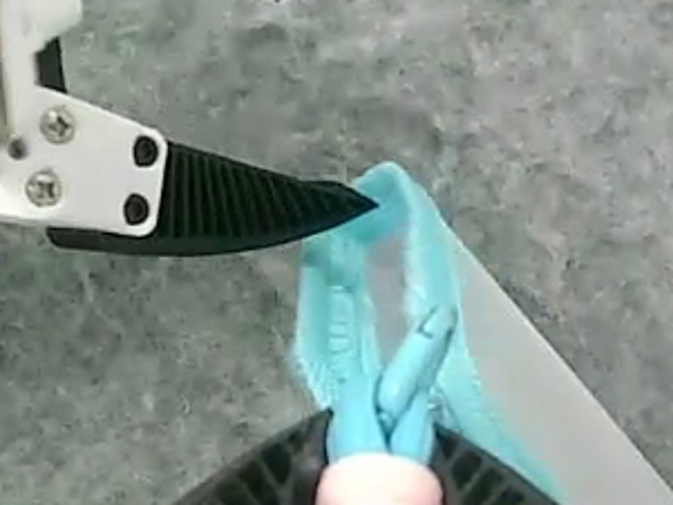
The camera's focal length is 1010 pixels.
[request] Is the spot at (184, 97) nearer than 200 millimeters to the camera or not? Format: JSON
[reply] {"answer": false}
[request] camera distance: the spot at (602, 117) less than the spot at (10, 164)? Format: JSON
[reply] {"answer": false}
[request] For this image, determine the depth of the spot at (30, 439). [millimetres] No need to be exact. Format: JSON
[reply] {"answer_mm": 291}
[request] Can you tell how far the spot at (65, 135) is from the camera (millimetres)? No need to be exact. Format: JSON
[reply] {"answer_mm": 169}
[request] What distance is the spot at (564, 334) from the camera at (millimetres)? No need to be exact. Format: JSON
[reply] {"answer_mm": 317}
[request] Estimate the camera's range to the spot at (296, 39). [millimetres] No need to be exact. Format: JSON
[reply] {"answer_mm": 323}
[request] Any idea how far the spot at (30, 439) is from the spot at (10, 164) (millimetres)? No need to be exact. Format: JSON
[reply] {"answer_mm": 146}
